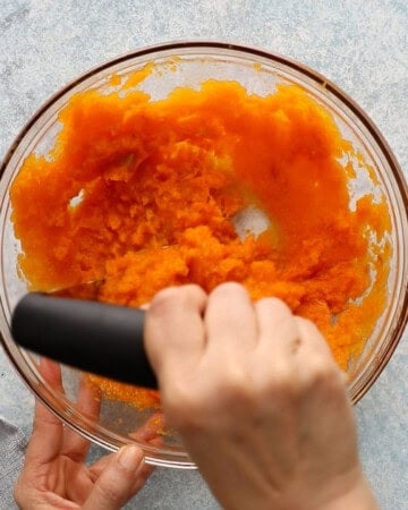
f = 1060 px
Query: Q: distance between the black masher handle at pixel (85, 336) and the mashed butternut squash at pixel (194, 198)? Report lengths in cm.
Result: 18.9cm
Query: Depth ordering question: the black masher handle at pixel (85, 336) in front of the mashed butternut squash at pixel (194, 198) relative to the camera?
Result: yes
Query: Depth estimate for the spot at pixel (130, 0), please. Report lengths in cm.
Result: 60.2cm
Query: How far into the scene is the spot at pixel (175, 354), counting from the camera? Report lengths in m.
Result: 0.390m
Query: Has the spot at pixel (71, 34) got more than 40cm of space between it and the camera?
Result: yes
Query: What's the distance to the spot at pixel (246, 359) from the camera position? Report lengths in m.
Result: 0.391m
